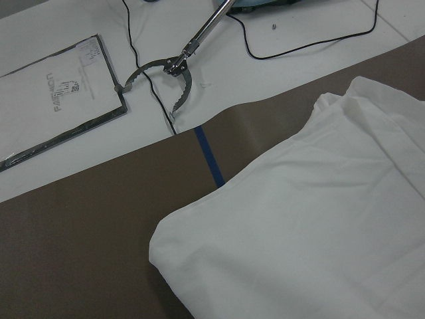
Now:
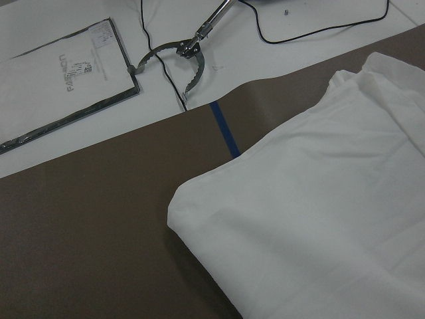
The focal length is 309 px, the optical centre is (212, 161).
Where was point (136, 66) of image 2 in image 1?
[123, 85]
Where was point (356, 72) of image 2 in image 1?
[341, 95]
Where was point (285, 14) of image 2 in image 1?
[273, 28]
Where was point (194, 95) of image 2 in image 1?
[182, 114]
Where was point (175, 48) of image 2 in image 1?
[162, 66]
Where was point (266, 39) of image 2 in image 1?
[254, 55]
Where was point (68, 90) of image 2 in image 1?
[55, 110]
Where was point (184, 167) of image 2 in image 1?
[168, 197]
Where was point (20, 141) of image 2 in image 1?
[7, 164]
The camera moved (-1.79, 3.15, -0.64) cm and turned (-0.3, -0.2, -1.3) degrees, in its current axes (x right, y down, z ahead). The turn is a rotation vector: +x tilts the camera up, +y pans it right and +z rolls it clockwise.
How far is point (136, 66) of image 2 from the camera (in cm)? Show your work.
Same point in image 1: (123, 85)
Lens distortion: small
Corrected for the turn = (123, 85) rotated by (0.3, 0.2, 1.3) degrees = (126, 81)
Shift in y = 81 - 66 = 15 px
Pixels from centre = 81 - 161 = -80 px
Depth = (focal length · move down - pixels from centre · move ahead) / shift = (309 · 3.15 - (-80) · (-0.64)) / 15 = (973.35 - 51.2) / 15 = 922.15 / 15 = 61.5 cm
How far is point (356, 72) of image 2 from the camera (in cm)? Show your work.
Same point in image 1: (341, 95)
Lens distortion: small
Corrected for the turn = (341, 95) rotated by (0.3, 0.2, 1.3) degrees = (344, 96)
Shift in y = 96 - 72 = 24 px
Pixels from centre = 96 - 161 = -65 px
Depth = (focal length · move down - pixels from centre · move ahead) / shift = (309 · 3.15 - (-65) · (-0.64)) / 24 = (973.35 - 41.6) / 24 = 931.75 / 24 = 38.8 cm
